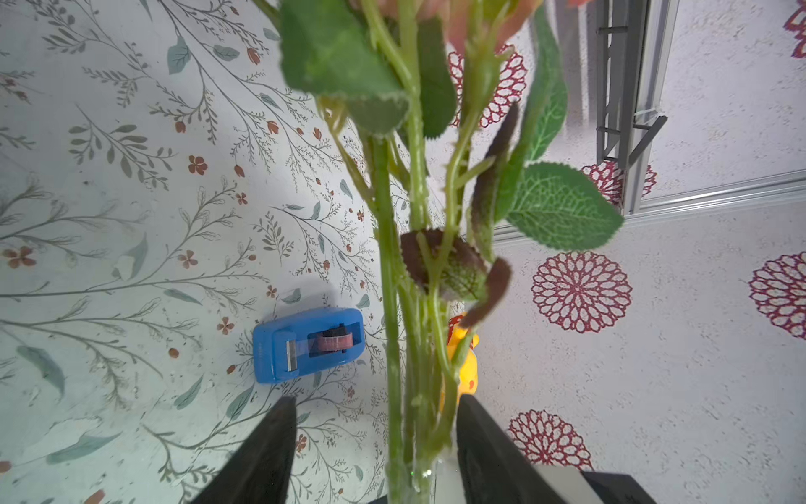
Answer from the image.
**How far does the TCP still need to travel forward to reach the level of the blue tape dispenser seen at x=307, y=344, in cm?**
14.1 centimetres.

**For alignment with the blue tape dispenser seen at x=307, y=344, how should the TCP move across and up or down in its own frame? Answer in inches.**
Left 2.9 inches and down 4.4 inches.

